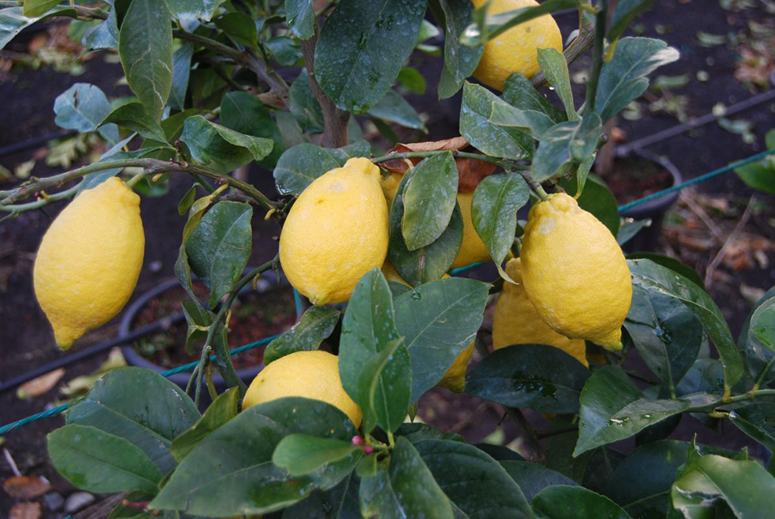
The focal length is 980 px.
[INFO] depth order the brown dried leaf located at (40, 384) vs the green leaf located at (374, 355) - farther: The brown dried leaf
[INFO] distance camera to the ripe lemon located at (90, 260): 539 millimetres
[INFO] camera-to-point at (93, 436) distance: 496 millimetres
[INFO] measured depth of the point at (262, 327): 1070 millimetres
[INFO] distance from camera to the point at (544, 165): 496 millimetres
